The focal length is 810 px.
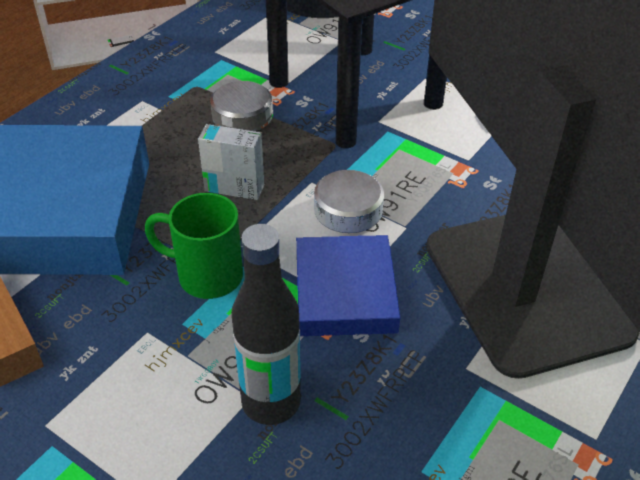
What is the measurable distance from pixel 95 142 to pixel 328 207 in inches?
11.80

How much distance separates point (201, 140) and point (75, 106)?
0.944 ft

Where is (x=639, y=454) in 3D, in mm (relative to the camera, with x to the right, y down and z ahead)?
(305, 205, 777)

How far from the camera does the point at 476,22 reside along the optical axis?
0.89 m

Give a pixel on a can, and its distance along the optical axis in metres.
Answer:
(348,201), 0.972 metres

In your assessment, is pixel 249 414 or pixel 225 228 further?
pixel 225 228

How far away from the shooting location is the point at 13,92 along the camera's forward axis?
105.21 inches

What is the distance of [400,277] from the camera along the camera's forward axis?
3.065 ft

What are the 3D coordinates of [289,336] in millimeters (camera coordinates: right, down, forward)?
(-27, 84, 712)

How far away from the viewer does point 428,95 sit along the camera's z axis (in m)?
1.15

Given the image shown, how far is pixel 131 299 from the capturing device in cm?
90.9

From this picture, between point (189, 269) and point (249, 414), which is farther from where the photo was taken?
point (189, 269)

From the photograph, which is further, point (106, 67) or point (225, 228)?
point (106, 67)

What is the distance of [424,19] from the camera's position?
1.33 m

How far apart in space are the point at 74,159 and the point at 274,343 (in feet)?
1.37

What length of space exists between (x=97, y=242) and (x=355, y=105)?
375 mm

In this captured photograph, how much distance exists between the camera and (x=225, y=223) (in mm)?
915

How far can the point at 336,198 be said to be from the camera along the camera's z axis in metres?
0.98
